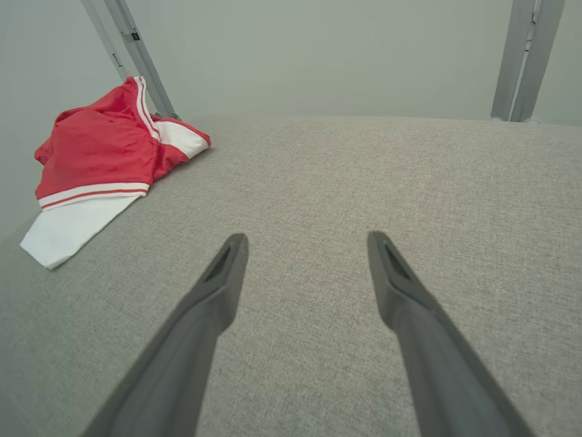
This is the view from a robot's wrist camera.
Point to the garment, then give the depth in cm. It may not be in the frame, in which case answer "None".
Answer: (x=97, y=158), 37.8 cm
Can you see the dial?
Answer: no
